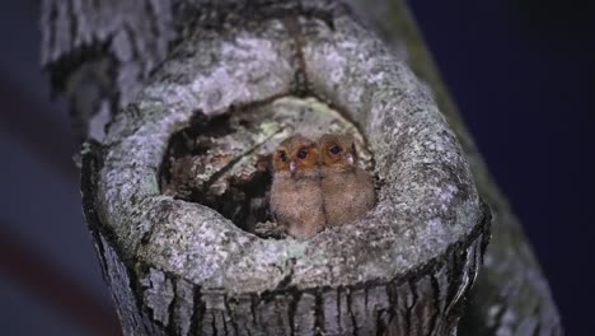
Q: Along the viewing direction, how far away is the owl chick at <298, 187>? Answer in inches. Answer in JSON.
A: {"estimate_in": 67}
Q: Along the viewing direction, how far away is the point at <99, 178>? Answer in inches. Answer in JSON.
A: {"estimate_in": 70}
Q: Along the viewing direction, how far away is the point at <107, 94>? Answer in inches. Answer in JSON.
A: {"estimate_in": 93}
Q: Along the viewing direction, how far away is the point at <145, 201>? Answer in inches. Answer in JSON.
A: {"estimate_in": 66}
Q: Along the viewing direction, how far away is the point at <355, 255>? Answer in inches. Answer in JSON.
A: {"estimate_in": 61}
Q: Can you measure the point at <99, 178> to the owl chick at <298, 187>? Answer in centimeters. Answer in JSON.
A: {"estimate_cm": 29}
